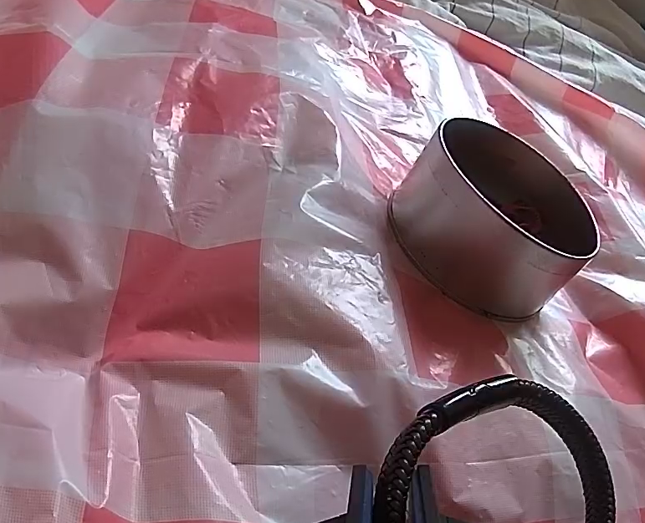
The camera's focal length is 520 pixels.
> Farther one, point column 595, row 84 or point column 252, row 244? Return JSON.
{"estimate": "point column 595, row 84"}
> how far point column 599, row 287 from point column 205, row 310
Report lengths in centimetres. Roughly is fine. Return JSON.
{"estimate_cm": 22}
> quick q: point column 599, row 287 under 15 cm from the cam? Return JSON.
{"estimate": false}
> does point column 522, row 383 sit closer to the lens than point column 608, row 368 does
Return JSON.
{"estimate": true}
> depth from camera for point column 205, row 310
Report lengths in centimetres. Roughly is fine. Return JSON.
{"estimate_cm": 18}
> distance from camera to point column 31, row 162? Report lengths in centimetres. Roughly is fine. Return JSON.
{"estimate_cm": 18}
